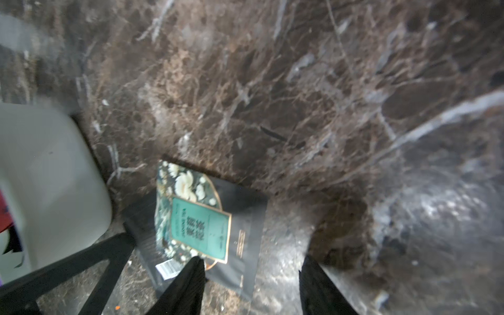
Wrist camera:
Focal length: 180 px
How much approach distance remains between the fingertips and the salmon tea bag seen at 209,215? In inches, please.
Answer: around 1.3 in
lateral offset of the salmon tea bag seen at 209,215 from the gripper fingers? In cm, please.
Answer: left by 2.9 cm
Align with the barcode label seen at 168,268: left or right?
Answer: left
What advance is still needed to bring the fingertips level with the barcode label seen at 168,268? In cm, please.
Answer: around 4.0 cm
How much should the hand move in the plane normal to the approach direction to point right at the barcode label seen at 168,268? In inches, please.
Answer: left by 2.9 in, then down by 2.6 in
